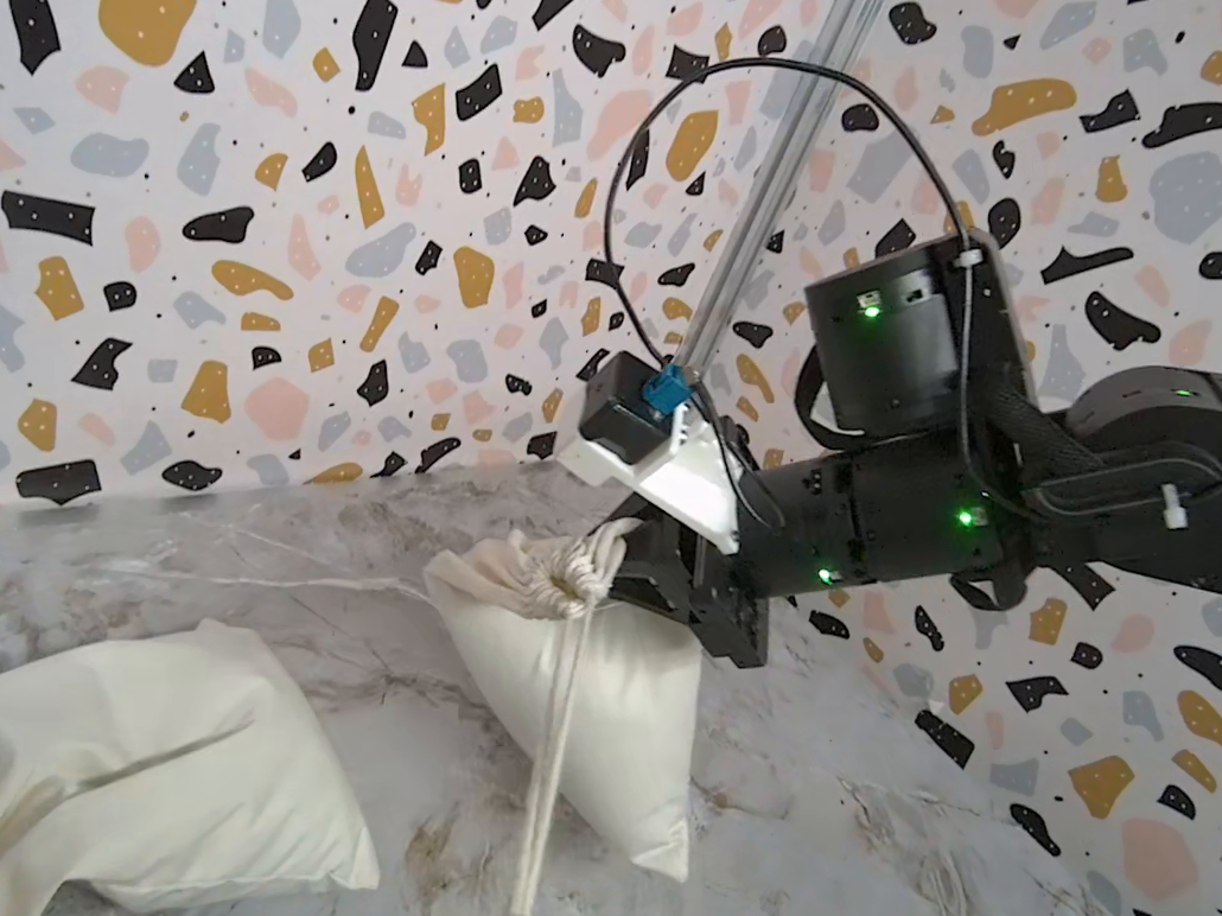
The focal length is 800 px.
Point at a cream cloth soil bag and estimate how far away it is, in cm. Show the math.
Location: (519, 585)
Edges: (516, 531), (687, 857)
Size in pixels = √((687 − 516)² + (857 − 531)²) = 368 px
Real size ≈ 19.9 cm
Depth = focal length × real size / size in pixels = 800 × 19.9 / 368 = 43.3 cm
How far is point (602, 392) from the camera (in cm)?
33.0
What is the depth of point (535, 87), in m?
0.65
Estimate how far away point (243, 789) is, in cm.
37.6
